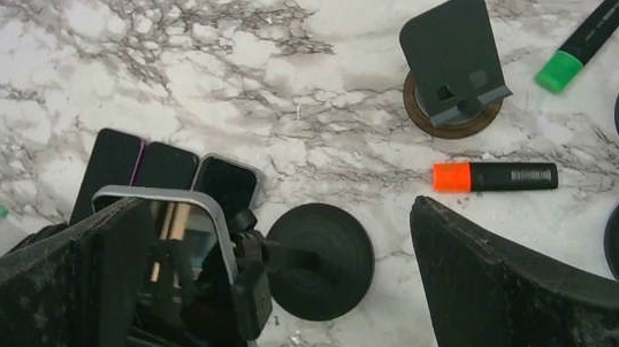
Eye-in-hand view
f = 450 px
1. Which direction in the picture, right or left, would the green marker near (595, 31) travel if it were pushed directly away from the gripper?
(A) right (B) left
A
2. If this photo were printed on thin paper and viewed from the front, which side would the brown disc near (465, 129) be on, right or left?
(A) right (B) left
A
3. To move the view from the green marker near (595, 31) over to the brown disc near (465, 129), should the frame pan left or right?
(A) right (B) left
B
